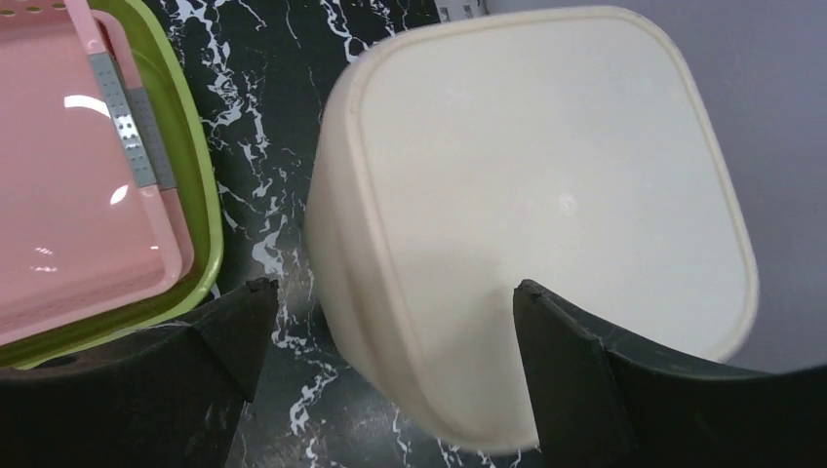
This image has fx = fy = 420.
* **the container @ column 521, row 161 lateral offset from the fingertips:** Right: 5.2 centimeters
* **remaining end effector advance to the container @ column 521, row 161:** 5.0 centimeters
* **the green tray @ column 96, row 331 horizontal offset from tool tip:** Left: 21.2 centimeters
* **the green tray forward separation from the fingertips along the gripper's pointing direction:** 5.7 centimeters
